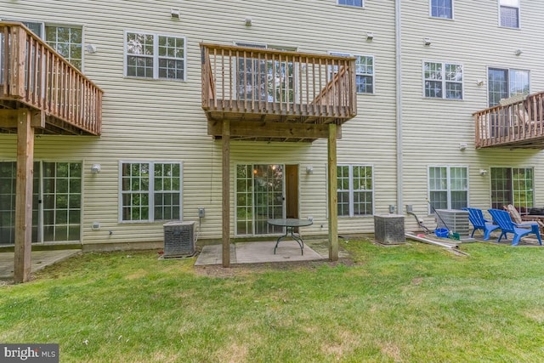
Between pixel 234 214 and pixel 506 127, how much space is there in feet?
28.4

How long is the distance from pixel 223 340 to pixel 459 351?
7.57 ft

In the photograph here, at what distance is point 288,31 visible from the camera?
7840 millimetres

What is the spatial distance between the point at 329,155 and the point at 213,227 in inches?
148

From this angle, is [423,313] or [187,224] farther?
[187,224]

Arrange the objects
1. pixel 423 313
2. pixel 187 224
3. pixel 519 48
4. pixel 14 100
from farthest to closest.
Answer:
1. pixel 519 48
2. pixel 187 224
3. pixel 14 100
4. pixel 423 313

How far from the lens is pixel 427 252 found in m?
6.23

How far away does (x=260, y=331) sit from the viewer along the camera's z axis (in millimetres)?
2881

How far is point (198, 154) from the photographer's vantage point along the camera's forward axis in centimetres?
725

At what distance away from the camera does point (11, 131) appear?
19.9ft

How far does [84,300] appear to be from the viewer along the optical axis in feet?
12.1

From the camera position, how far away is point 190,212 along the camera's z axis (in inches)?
283

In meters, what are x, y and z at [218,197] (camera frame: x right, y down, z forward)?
(-1.51, 0.45, 7.33)

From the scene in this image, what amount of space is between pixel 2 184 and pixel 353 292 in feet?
27.2

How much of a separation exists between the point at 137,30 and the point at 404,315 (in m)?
8.60

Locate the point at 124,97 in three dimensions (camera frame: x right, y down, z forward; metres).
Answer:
(-3.90, -2.22, 6.95)

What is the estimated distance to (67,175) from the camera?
6.70m

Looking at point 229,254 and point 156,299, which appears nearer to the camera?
point 156,299

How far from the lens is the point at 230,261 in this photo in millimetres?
5586

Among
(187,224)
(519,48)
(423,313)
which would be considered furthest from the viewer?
(519,48)

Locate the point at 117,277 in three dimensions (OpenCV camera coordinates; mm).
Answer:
(-2757, 1717, 4699)

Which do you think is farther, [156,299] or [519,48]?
[519,48]

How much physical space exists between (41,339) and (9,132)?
5.90 m
